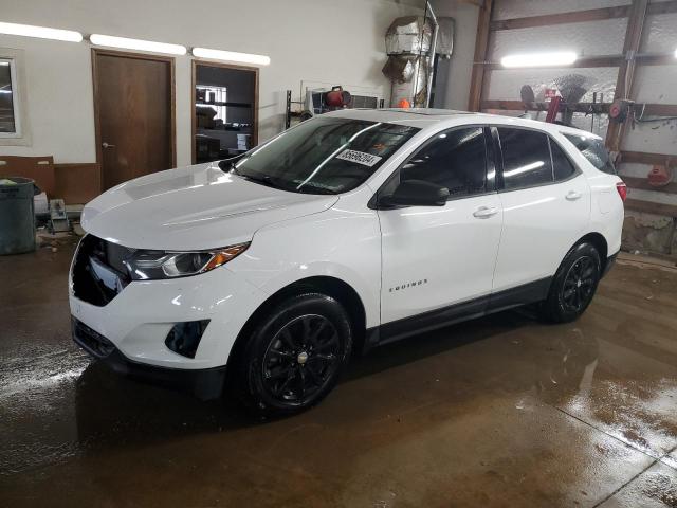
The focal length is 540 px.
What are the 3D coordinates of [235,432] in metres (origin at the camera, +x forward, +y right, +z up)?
(2.60, -0.50, -0.86)

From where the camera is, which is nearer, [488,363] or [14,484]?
[14,484]

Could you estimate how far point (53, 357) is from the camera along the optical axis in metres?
3.21

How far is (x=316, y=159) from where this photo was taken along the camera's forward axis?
3084 mm

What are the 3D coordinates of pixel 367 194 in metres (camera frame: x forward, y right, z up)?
(2.73, 0.15, 0.30)

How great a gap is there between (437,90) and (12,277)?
790 centimetres

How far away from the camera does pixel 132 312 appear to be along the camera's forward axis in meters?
2.27

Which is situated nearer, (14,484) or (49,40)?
(14,484)

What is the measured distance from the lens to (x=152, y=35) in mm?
6992

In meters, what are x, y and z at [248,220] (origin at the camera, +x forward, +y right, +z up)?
(2.41, -0.41, 0.15)

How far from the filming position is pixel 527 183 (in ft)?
11.5

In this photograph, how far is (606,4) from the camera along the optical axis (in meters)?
7.60

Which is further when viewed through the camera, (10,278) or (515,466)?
(10,278)

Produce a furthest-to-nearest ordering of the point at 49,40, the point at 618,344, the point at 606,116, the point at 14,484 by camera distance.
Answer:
the point at 606,116 → the point at 49,40 → the point at 618,344 → the point at 14,484

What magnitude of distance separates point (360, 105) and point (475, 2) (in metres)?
2.49

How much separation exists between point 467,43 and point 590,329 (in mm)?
6765

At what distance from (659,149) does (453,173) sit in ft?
18.3

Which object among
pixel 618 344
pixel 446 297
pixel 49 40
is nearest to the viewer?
pixel 446 297

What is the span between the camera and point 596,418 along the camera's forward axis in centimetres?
297

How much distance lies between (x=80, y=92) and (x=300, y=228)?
5524 mm

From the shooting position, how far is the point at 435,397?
3.06 m

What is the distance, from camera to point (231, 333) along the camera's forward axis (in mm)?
2326

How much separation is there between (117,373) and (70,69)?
5.52 meters
